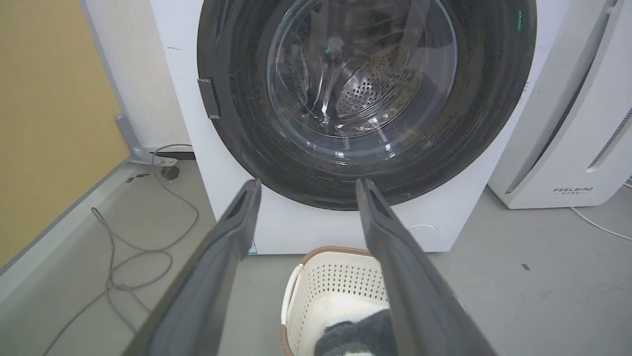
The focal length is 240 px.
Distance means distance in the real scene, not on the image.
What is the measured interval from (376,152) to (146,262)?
70.5cm

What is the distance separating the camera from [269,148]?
43.6cm

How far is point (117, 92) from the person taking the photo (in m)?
0.922

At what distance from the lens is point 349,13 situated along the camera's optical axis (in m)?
0.366

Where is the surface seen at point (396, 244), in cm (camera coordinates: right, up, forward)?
(2.4, -2.1, 6.8)

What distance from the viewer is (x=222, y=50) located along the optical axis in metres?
0.338

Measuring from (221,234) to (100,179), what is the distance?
3.581 feet

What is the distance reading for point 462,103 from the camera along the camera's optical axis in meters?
0.391

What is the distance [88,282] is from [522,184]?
52.10 inches

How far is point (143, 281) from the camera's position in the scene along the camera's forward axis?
633 millimetres

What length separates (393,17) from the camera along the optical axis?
36.9 cm

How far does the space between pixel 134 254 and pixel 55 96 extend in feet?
1.775

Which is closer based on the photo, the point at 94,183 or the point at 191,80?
the point at 191,80

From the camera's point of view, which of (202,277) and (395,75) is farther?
(395,75)

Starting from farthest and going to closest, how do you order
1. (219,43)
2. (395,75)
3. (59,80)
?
(59,80) → (395,75) → (219,43)

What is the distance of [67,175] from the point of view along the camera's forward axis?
0.749 meters

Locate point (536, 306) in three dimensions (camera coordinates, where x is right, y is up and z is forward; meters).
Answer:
(0.548, -0.332, 0.553)

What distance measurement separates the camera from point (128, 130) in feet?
3.165

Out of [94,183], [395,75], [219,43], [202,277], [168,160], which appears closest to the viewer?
[202,277]

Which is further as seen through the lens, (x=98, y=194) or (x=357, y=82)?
(x=98, y=194)

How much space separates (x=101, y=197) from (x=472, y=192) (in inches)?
47.67

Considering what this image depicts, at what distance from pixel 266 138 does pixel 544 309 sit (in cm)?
76.4

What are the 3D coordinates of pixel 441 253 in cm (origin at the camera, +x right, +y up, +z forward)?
(37.1, -23.8, 68.4)
